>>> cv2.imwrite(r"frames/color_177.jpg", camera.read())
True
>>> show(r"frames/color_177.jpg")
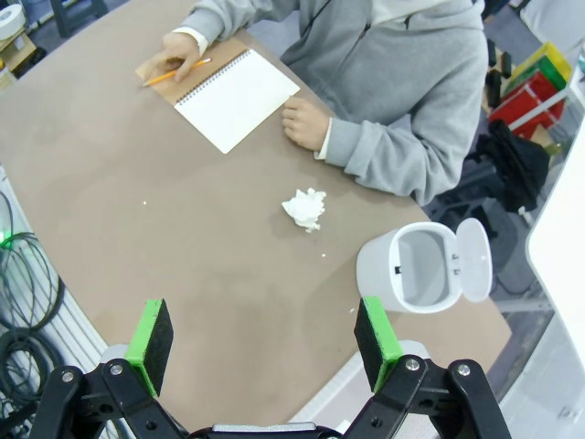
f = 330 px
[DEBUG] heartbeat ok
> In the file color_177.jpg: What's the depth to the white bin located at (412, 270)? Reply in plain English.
About 0.577 meters.
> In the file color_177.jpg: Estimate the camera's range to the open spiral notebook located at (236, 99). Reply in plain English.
Maybe 0.606 meters.
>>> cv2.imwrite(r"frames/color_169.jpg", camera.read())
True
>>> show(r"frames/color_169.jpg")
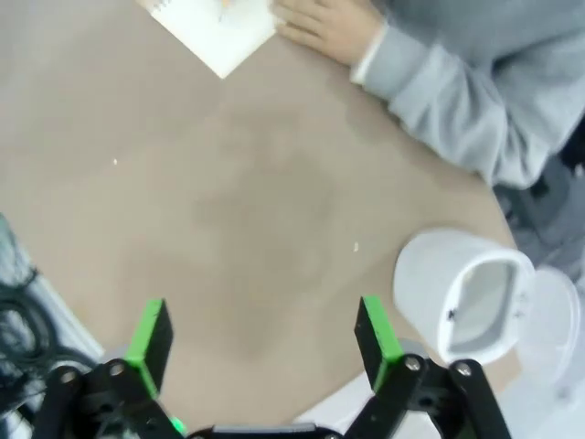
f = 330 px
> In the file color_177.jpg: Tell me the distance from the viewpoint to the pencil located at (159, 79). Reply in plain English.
Close to 0.586 meters.
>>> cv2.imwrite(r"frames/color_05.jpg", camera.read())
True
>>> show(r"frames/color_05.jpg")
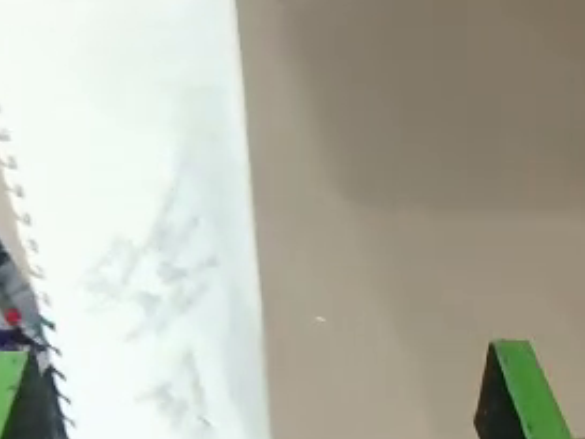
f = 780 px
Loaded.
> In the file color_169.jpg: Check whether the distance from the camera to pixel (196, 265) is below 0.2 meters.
No.
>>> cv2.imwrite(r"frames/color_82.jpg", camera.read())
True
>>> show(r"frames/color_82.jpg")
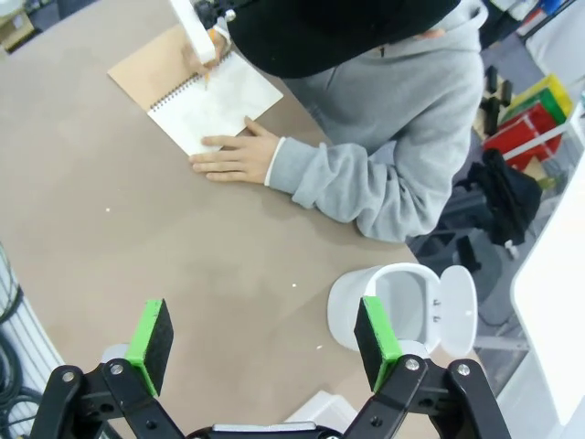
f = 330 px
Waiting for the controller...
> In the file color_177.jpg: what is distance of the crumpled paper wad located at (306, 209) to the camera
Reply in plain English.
Depth: 0.540 meters.
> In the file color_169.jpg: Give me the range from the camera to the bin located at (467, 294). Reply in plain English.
Roughly 0.418 meters from the viewpoint.
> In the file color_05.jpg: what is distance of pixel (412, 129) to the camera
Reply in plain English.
Somewhere near 0.285 meters.
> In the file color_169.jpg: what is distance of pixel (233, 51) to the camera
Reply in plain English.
0.360 meters.
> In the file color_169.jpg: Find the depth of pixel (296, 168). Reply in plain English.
Around 0.397 meters.
